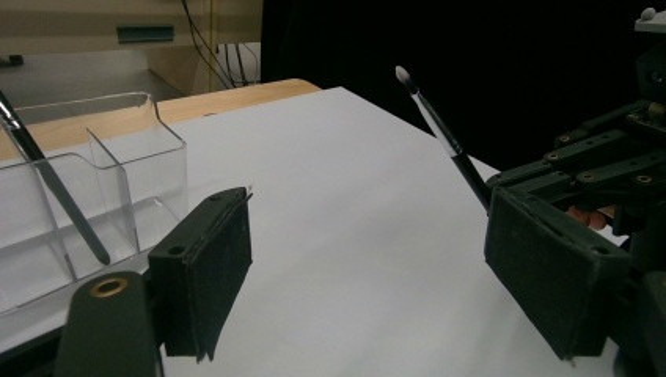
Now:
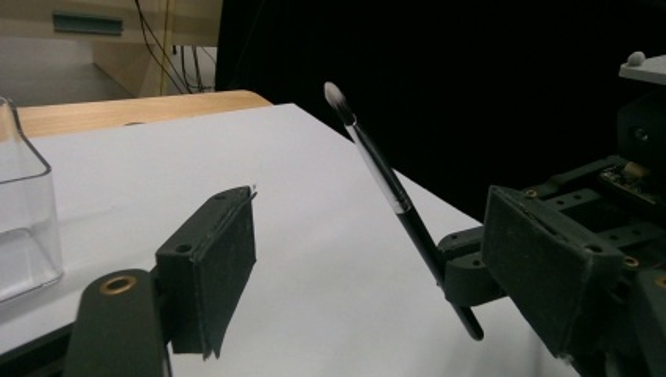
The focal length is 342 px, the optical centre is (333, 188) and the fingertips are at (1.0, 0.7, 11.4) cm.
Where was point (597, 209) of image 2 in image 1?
[622, 145]
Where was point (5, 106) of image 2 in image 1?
[148, 100]
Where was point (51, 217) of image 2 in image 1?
[182, 184]
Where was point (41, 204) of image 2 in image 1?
[172, 175]
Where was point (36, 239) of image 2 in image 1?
[165, 204]
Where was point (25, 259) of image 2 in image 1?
[162, 219]
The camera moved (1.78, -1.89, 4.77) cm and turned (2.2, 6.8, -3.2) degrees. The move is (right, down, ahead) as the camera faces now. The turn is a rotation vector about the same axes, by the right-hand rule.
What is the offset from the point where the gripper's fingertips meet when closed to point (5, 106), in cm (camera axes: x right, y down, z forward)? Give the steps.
In image 1: (148, 100)
Lens distortion: small
With the camera's turn undone = (148, 100) rotated by (-2.2, -6.8, 3.2) degrees = (99, 96)
Shift in x = 99 − 5 = 94 px
Pixels from centre = 99 − 333 = -234 px
Depth = (focal length × move right − pixels from centre × move ahead) ÷ shift = (342 × 1.78 − (-234) × 4.77) ÷ 94 = (608.76 − (-1116.18)) ÷ 94 = 1724.94 ÷ 94 = 18.4 cm
Right of the camera ≈ -17.8 cm
Down from the camera ≈ -4.5 cm
Offset = (right, down, depth) − fingertips = (-17.8, -4.5, 18.4) − (1.0, 0.7, 11.4) = (-18.8, -5.2, 7.0) cm
Would closing now pinch that exact spot? no
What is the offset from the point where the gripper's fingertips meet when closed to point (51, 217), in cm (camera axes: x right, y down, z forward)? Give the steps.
In image 1: (182, 184)
Lens distortion: small
With the camera's turn undone = (182, 184) rotated by (-2.2, -6.8, 3.2) degrees = (131, 187)
Shift in x = 131 − 51 = 80 px
Pixels from centre = 131 − 333 = -202 px
Depth = (focal length × move right − pixels from centre × move ahead) ÷ shift = (342 × 1.78 − (-202) × 4.77) ÷ 80 = (608.76 − (-963.54)) ÷ 80 = 1572.3 ÷ 80 = 19.7 cm
Right of the camera ≈ -16.5 cm
Down from the camera ≈ 1.7 cm
Offset = (right, down, depth) − fingertips = (-16.5, 1.7, 19.7) − (1.0, 0.7, 11.4) = (-17.5, 1.0, 8.3) cm
Would closing now pinch that exact spot? no
